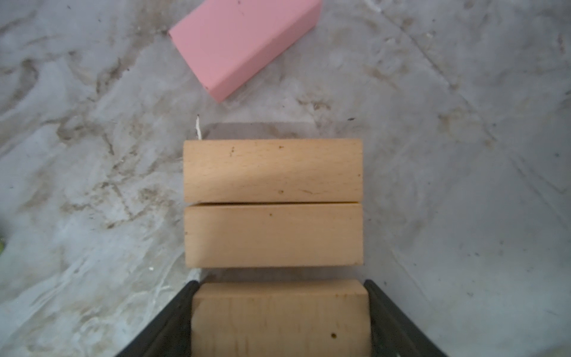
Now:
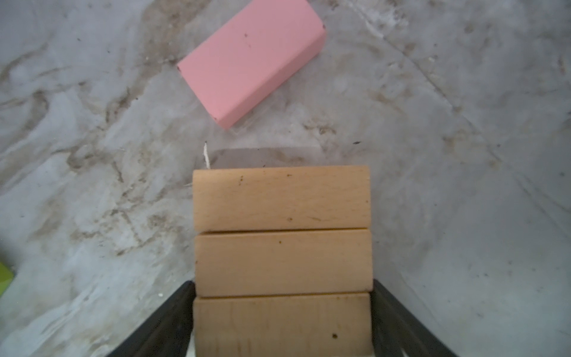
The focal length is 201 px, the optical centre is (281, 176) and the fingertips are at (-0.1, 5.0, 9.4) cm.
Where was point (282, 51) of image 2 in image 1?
[276, 19]
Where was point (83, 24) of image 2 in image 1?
out of view
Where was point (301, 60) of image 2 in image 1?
[297, 32]
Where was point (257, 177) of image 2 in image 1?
[248, 148]
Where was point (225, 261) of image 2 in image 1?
[215, 232]
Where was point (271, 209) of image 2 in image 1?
[262, 181]
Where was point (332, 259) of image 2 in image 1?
[322, 233]
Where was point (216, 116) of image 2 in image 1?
[207, 85]
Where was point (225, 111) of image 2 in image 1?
[218, 80]
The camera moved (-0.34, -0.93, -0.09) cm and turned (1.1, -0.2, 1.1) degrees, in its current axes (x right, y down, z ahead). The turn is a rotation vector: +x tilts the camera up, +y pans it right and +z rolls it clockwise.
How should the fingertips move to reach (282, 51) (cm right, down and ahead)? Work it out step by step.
Match in image 1: (276, 19)
Lens distortion: small, but non-square pixels can throw off triangulation
Estimated depth: about 8.4 cm
Right of the camera: about 0.0 cm
Down from the camera: about -5.0 cm
From the fingertips = (right, down, depth) - fingertips = (0.0, -5.0, 8.4) - (-0.1, 5.0, 9.4) = (0.1, -10.0, -1.0) cm
Is that point where the fingertips would close? no
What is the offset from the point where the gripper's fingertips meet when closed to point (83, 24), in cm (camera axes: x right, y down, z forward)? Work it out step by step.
Match in image 1: out of view, so can't triangulate
Estimated depth: about 10.1 cm
Right of the camera: about -10.0 cm
Down from the camera: about -7.2 cm
From the fingertips = (right, down, depth) - fingertips = (-10.0, -7.2, 10.1) - (-0.1, 5.0, 9.4) = (-9.9, -12.2, 0.7) cm
Is that point where the fingertips would close? no
